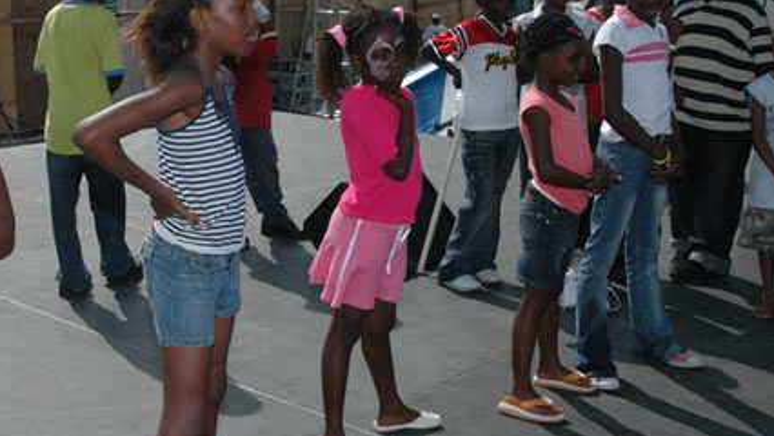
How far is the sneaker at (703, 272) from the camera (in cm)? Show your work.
Edge pixels: (670, 268), (729, 272)
Physical size across the line of sight ≈ 35.4 cm
Size in pixels = √((729 − 670)² + (272 − 268)²) = 59 px
Focal length ≈ 1020 px
Depth = focal length × physical size ÷ size in pixels = 1020 × 35.4 ÷ 59 = 612.0 cm
